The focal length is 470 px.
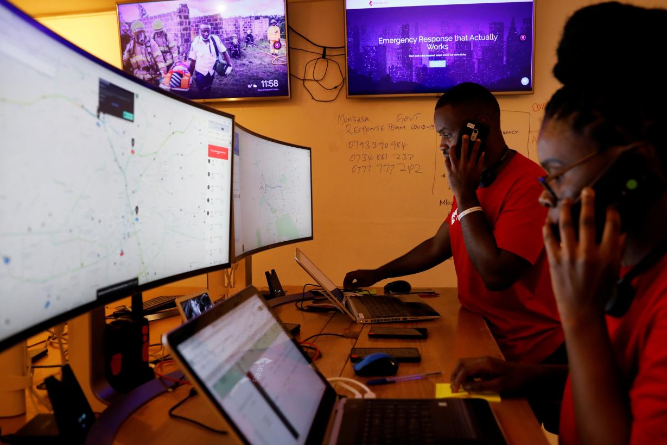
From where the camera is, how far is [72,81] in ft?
2.09

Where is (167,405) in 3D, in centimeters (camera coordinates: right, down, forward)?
(-28, 31, 82)

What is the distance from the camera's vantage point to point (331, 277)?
3024mm

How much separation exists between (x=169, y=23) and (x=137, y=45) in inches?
9.9

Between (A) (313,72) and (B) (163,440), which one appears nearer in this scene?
(B) (163,440)

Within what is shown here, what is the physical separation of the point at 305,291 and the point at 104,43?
240cm

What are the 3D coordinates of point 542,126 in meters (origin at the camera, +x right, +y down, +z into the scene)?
(0.35, -0.16, 0.78)

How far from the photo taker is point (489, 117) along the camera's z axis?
1601 mm

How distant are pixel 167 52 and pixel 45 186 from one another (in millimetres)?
2639

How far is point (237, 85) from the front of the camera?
115 inches

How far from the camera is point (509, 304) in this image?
4.76ft

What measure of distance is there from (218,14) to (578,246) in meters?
2.73

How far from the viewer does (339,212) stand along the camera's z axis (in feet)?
9.81

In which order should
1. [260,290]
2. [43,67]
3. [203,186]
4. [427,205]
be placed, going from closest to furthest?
[43,67]
[203,186]
[260,290]
[427,205]

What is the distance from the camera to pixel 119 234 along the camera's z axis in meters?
0.76

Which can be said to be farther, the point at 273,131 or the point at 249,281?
the point at 273,131

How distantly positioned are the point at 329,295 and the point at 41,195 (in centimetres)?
91

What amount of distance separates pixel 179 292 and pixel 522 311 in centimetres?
133

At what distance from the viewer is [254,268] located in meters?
3.06

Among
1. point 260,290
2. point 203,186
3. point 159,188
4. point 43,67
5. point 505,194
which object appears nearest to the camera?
point 43,67

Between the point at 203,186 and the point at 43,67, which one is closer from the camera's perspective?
the point at 43,67

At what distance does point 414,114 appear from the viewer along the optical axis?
2.89 meters

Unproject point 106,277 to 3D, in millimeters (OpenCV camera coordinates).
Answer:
(-344, 83, 727)
